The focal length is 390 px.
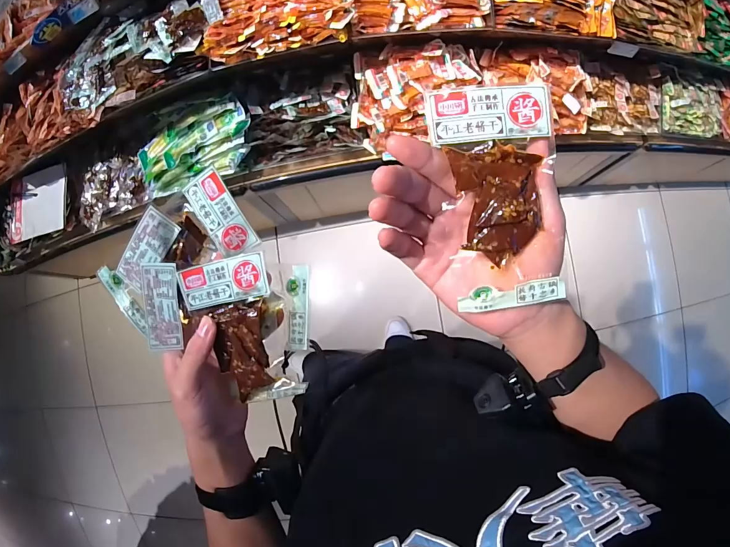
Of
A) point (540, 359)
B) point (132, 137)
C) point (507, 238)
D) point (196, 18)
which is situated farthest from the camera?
point (132, 137)

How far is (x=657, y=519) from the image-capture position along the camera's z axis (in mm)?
141

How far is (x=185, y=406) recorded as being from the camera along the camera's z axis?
26.6cm

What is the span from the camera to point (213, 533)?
0.293 m

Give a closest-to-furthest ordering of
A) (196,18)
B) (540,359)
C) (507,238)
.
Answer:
(507,238) → (540,359) → (196,18)

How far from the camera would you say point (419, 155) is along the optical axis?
21.0 cm

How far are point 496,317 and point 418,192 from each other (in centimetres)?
10.1

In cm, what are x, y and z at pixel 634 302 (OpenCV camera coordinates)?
(120.1, 12.2, 141.5)

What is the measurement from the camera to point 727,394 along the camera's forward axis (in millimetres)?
1311

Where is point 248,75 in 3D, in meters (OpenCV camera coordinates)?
(-0.317, -0.498, 0.858)

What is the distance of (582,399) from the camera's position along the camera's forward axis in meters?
0.272

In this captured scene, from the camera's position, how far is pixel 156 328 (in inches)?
11.18

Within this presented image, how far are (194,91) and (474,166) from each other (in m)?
0.868

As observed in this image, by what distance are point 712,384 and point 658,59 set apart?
1.683 meters

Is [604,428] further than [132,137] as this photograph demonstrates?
No

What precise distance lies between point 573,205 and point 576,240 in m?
0.159

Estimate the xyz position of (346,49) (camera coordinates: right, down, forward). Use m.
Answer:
(-0.068, -0.528, 0.804)

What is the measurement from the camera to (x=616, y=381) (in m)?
0.267

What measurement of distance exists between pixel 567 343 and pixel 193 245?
0.297 meters

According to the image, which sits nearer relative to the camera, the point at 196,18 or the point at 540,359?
the point at 540,359

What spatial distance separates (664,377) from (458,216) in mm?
1813

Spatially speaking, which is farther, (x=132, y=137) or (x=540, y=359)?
(x=132, y=137)

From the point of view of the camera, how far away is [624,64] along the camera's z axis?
79.1 cm
